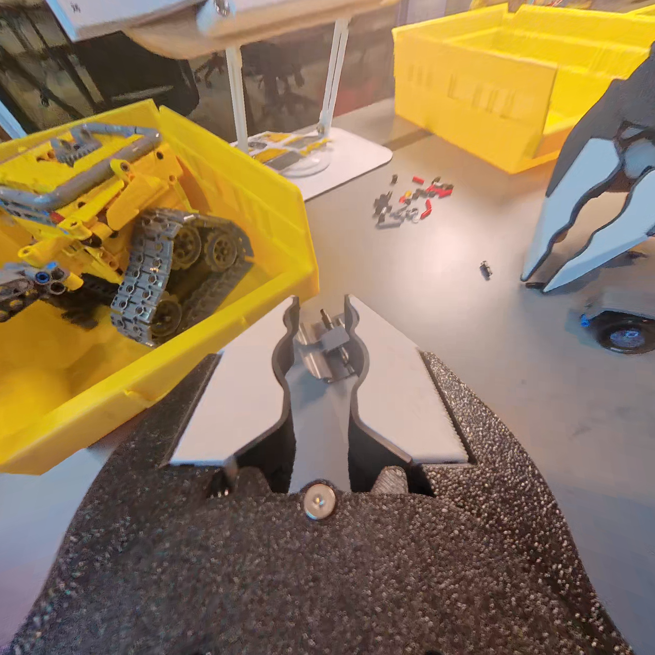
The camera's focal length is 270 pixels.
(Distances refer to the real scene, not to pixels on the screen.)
The spot at pixel x=106, y=37 and the spot at pixel x=569, y=279 sit about 235cm from each other.
The spot at pixel x=511, y=428 and the spot at pixel x=458, y=98 sit about 41cm from each other.
The spot at pixel x=465, y=149 and the spot at pixel x=553, y=253 sit about 22cm from each other.
From the lens, the spot at pixel x=569, y=279 is about 22cm away.
The spot at pixel x=465, y=149 lies at roughly 39cm from the camera.
Looking through the camera, the spot at pixel x=106, y=37 is about 144cm away.
The z-distance from the camera to the spot at pixel x=511, y=428 is 17cm.
Between the spot at pixel x=553, y=253 and the spot at pixel x=458, y=98, the object deeper in the scene is the spot at pixel x=458, y=98.
